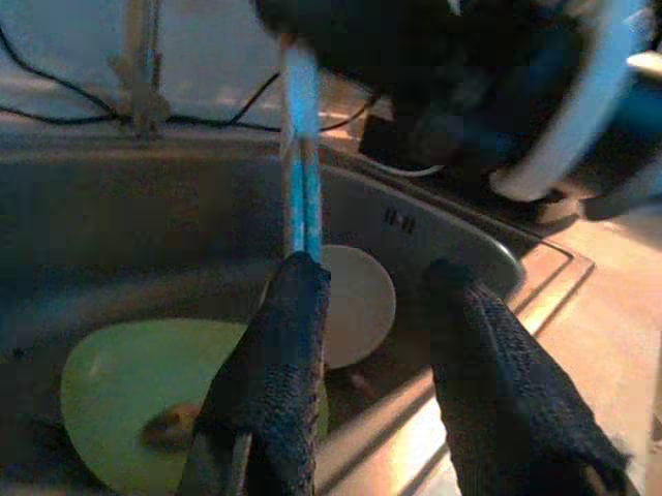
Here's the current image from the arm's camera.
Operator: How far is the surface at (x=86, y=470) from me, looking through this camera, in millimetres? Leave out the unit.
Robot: 290
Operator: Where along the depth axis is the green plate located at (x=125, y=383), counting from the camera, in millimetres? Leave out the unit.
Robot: 345
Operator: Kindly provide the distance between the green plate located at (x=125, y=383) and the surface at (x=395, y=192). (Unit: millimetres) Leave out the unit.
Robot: 362
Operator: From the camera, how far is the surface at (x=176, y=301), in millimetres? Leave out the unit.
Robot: 484
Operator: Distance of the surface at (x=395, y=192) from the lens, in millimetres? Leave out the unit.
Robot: 534
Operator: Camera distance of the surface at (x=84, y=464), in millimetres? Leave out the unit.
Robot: 291
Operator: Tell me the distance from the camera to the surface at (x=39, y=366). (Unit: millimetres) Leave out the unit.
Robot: 355
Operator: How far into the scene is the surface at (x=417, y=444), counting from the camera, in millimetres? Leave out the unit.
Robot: 170
